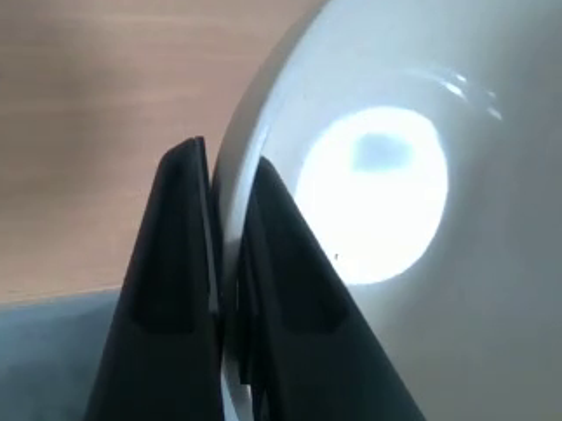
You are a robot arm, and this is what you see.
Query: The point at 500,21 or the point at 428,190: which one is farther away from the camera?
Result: the point at 428,190
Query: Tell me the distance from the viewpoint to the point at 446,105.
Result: 0.163 meters
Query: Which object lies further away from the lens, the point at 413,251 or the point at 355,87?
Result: the point at 413,251
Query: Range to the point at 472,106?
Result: 0.165 meters
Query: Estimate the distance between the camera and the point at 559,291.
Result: 0.166 meters
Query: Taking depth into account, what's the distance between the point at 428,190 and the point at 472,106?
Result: 0.026 meters
